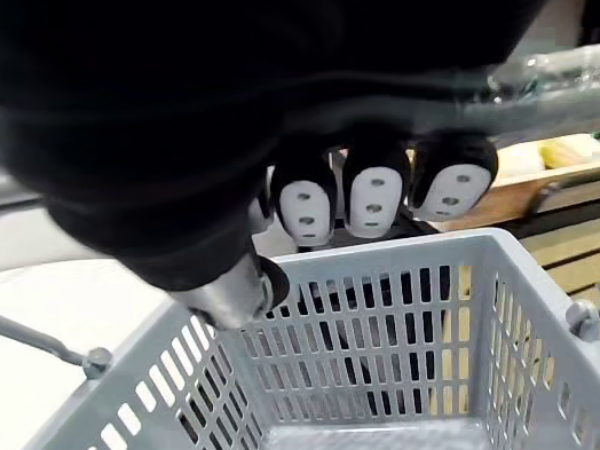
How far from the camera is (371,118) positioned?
2.89 inches

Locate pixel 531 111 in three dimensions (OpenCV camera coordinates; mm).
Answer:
(47, -23, 70)

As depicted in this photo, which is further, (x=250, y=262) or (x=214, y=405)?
(x=214, y=405)

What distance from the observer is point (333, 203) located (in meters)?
0.085

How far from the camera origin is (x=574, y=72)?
66 mm

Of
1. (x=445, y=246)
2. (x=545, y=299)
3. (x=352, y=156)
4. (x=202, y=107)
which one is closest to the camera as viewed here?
(x=202, y=107)

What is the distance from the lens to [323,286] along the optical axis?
0.920ft

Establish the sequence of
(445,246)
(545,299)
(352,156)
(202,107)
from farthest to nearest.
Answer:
1. (445,246)
2. (545,299)
3. (352,156)
4. (202,107)

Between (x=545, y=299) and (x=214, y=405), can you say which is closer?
(x=545, y=299)

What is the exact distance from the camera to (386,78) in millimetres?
67

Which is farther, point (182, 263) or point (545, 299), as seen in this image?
point (545, 299)

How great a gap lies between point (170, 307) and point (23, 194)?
0.182m

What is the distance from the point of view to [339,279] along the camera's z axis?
277 millimetres

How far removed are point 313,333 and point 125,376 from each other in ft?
0.557

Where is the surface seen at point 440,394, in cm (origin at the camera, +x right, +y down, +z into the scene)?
(12.7, 15.3, 30.2)

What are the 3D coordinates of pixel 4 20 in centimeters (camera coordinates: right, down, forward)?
(-3.5, -2.4, 4.2)

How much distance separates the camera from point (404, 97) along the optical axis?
0.070 m

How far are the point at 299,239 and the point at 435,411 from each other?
0.985ft

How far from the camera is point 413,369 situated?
35.1cm

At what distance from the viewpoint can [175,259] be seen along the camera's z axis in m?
0.067

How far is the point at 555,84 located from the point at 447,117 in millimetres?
20

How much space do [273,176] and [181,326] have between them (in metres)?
0.204

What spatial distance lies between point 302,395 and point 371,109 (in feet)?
1.020
